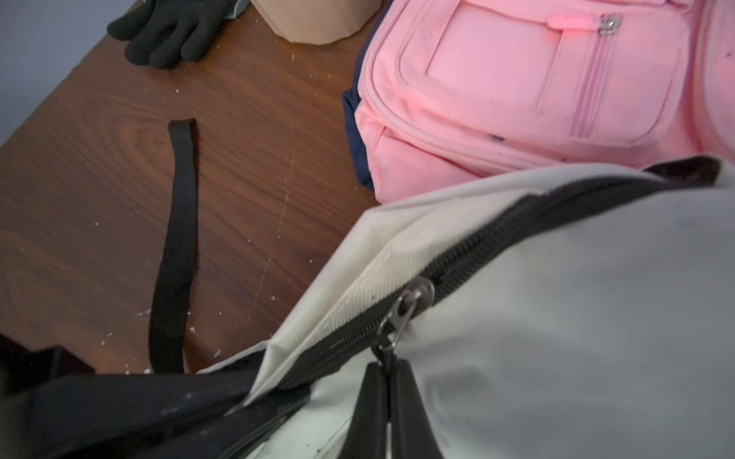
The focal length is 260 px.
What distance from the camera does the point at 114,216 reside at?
0.277m

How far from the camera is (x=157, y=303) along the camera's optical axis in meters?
0.239

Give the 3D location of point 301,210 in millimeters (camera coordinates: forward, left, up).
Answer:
(250, 68, 17)

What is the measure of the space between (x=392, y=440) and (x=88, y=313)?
0.331 meters

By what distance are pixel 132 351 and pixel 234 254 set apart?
115mm

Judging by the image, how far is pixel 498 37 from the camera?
192 mm

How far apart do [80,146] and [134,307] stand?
223 mm

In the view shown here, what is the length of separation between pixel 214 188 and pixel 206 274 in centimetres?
8.6

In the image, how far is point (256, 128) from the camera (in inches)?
11.33

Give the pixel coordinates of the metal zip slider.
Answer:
(417, 294)

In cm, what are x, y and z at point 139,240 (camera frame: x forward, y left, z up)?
(26.4, 23.9, -1.0)

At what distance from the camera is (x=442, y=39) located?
19.6cm

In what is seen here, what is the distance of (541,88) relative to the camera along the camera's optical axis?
176 mm

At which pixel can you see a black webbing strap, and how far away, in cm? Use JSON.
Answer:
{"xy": [175, 246], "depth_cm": 25.6}

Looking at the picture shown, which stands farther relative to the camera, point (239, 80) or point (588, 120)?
point (239, 80)

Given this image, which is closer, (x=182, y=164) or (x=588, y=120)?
(x=588, y=120)

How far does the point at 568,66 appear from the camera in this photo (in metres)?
0.176

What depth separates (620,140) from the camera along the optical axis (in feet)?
0.513

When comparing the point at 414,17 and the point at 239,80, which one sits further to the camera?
the point at 239,80
